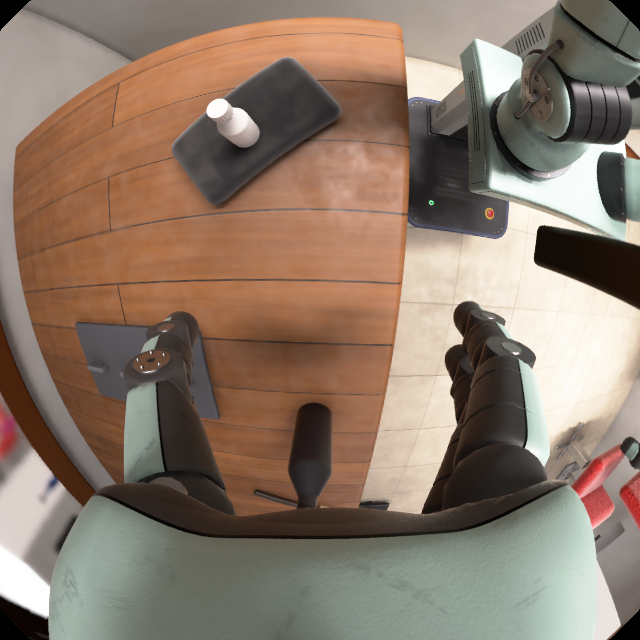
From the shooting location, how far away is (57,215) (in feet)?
1.05

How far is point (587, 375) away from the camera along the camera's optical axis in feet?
4.67

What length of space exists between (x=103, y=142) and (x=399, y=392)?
166.9 cm

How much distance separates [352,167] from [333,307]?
202mm

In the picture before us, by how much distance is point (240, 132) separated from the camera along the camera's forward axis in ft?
0.71

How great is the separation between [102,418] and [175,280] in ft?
1.83

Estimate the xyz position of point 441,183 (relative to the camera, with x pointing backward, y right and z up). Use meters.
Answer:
(-0.810, 0.456, 0.512)

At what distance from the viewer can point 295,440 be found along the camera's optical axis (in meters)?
0.37

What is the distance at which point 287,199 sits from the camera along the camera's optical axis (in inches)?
12.77

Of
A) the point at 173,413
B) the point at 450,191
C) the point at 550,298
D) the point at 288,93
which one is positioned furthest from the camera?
the point at 550,298

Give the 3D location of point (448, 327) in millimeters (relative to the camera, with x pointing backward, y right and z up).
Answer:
(-1306, 704, -41)

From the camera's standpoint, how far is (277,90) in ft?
0.77

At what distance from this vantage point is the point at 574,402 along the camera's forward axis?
5.044 ft

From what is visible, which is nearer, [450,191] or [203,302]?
[203,302]

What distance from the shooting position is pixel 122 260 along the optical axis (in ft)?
1.18

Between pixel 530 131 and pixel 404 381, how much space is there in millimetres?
1407

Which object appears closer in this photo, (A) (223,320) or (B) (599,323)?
(A) (223,320)

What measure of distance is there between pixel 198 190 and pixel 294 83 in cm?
20.2

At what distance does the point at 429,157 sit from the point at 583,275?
2.488 feet

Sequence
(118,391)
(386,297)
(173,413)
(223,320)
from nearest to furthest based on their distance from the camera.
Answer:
(173,413)
(386,297)
(223,320)
(118,391)

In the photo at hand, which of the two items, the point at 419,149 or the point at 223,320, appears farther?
the point at 419,149

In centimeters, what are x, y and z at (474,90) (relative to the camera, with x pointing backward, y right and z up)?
(-27.4, 27.5, 40.9)

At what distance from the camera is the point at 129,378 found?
7.6 centimetres
